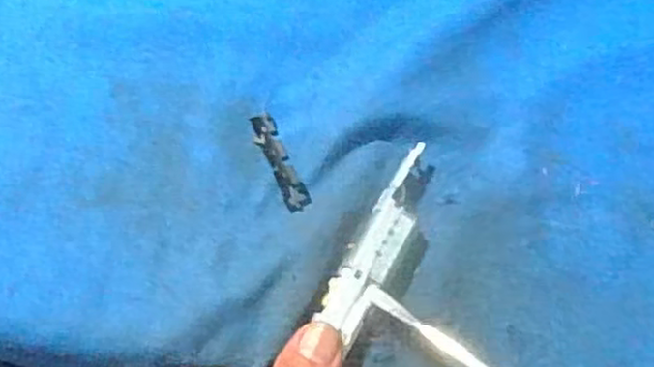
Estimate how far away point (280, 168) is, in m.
0.323
